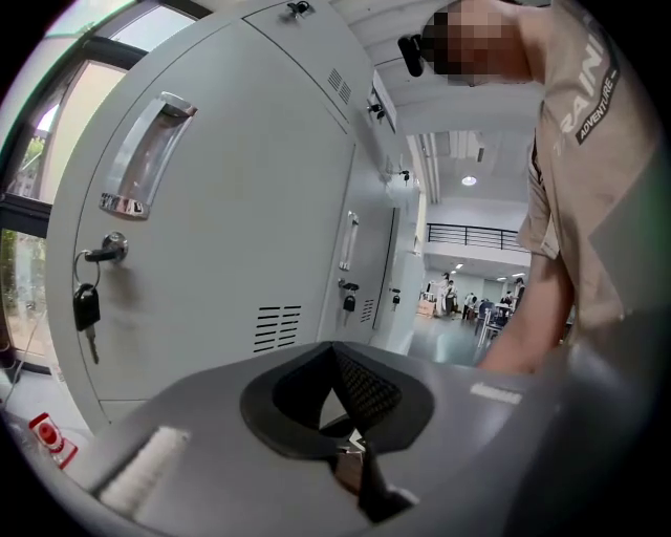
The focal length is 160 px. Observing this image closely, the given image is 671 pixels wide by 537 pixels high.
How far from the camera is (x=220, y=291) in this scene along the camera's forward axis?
130 mm

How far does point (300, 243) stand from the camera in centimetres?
20.3

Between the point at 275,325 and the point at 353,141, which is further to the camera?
the point at 353,141

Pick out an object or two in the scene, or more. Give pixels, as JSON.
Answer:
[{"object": "recessed handle", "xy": [148, 158]}, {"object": "key", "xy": [87, 310]}]

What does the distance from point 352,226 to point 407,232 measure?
0.560 meters

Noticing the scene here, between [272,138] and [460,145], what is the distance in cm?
650.2

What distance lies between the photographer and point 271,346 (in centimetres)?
18.5

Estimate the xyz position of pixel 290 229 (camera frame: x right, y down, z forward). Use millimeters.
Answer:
(-54, -47, 187)

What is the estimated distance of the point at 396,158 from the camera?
510 mm

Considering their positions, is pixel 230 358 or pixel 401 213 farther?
pixel 401 213

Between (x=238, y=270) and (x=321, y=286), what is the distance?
13.3cm

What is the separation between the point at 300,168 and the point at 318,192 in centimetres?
4.3

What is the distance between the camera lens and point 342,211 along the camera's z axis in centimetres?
26.7

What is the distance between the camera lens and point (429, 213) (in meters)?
6.355

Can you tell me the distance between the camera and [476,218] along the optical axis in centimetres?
510.7

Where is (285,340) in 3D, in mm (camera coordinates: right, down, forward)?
(-68, 102, 203)

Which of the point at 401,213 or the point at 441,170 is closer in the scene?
the point at 401,213

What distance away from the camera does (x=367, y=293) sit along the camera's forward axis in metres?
0.406
